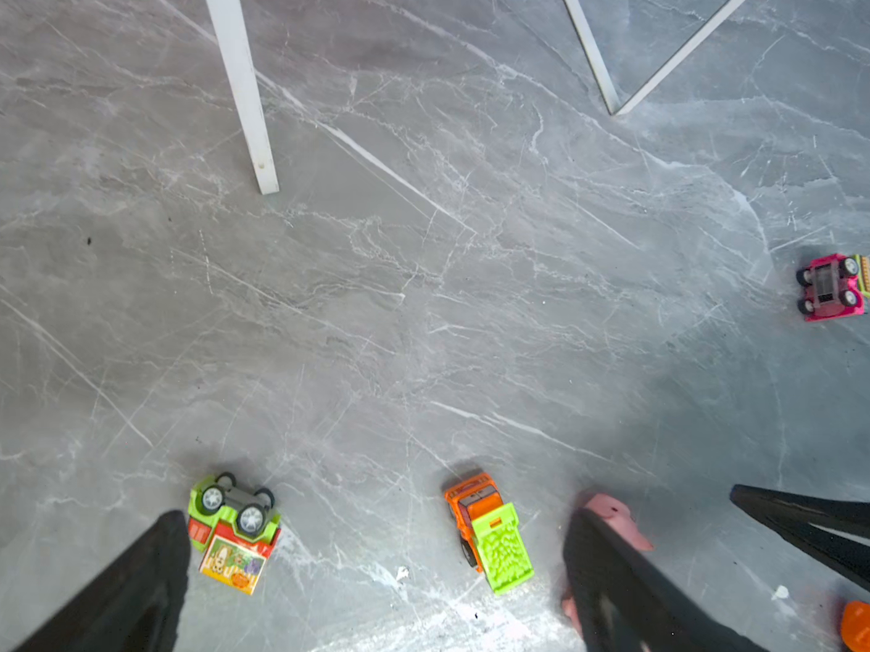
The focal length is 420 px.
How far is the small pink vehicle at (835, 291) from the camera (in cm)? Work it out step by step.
Physical size ~ 4.4 cm
Endpoints: (830, 255), (839, 317)
Apparent size = sqrt((839 - 830)**2 + (317 - 255)**2) = 63 px
Distance = focal length * physical size / apparent size = 420 * 4.4 / 63 = 29.3 cm
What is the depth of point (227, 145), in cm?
28.3
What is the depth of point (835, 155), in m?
0.361
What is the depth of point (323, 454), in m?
0.246
